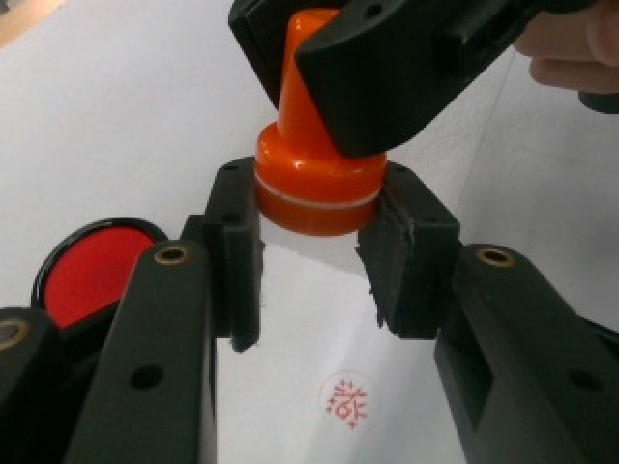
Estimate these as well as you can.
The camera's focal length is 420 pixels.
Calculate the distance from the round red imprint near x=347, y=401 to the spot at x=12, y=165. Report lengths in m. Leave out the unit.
0.248

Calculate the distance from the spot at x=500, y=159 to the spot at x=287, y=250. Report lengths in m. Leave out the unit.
0.123

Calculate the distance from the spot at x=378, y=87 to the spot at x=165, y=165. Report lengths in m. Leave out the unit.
0.201

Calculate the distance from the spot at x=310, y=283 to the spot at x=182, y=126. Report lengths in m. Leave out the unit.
0.140

